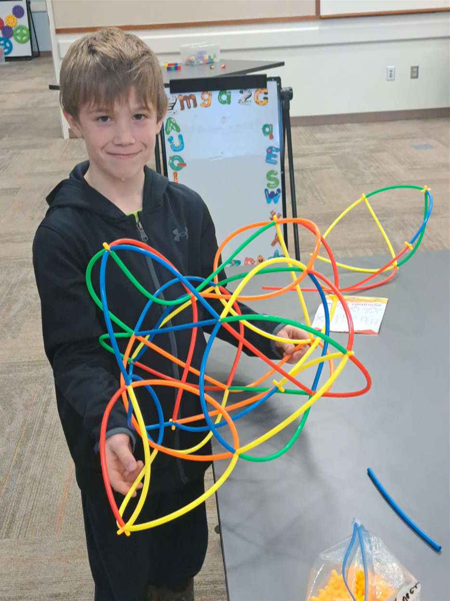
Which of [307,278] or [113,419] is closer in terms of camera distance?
[113,419]

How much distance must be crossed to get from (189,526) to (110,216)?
1.79 ft

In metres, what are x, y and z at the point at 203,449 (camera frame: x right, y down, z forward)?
(-0.04, 0.24, 0.97)

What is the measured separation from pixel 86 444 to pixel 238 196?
5.79 ft

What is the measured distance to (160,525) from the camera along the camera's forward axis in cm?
99

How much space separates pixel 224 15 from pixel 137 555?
4.34 m

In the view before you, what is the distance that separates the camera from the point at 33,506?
1.53m

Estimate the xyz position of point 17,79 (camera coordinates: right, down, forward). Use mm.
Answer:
(-2472, -2621, 7086)

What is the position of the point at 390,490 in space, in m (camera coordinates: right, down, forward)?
(0.18, 0.21, 0.65)

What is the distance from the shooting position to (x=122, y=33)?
84 cm

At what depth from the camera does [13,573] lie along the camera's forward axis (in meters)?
1.37

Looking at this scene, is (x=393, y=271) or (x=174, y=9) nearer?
(x=393, y=271)

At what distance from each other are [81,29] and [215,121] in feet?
8.51

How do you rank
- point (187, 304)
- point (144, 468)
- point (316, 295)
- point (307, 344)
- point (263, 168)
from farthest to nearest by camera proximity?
point (263, 168) > point (316, 295) > point (307, 344) > point (187, 304) > point (144, 468)

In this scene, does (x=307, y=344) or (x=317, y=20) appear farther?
(x=317, y=20)

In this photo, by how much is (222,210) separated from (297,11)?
2.72 m

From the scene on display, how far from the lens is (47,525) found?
4.86 feet

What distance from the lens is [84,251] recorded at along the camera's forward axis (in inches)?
31.5

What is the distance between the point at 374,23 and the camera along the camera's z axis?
15.0 feet

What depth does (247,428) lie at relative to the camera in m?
0.75

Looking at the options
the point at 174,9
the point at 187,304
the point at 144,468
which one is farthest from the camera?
the point at 174,9

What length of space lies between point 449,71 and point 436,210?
84.9 inches

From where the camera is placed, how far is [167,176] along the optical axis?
245cm
